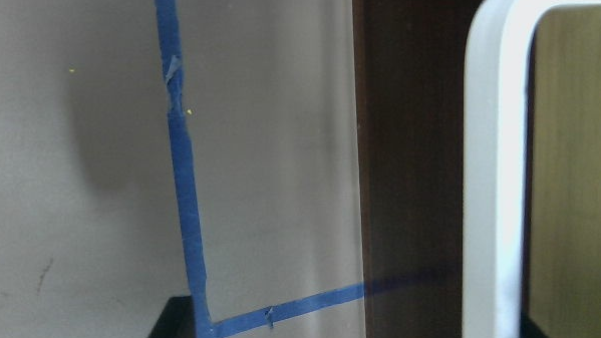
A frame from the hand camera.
Turned upside down by a half turn, would the image show the drawer near [415, 95] in its left half? yes
Which image direction, left or right, takes a centred tool away from the drawer near [415, 95]? left
